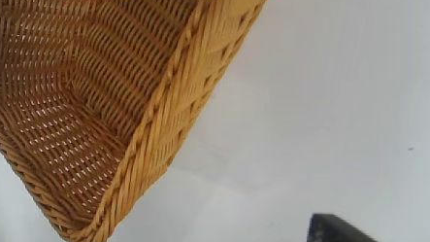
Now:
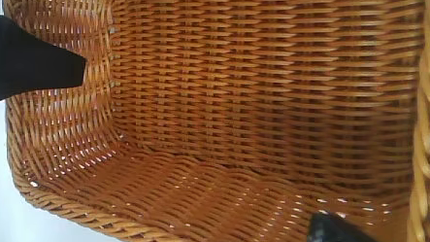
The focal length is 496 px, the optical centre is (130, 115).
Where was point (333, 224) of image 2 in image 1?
on the gripper
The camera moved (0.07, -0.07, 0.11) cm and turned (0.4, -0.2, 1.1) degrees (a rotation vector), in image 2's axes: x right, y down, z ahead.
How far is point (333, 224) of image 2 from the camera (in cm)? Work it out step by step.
In image 1: it moves with the camera, so can't triangulate
Depth by eye ≈ 11.1 cm
